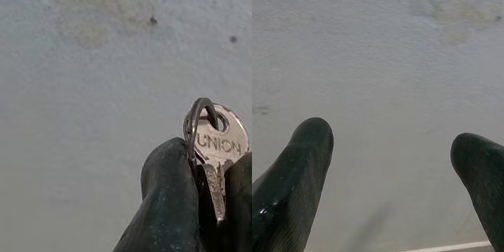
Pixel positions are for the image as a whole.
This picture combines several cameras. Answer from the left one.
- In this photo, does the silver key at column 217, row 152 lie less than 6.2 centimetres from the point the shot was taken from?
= no
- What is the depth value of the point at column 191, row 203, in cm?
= 7.2
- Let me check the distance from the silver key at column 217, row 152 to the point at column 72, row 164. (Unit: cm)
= 24.2
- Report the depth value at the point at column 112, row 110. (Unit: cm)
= 28.7
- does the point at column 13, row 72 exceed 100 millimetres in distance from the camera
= yes
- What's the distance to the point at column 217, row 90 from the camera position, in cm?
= 24.4
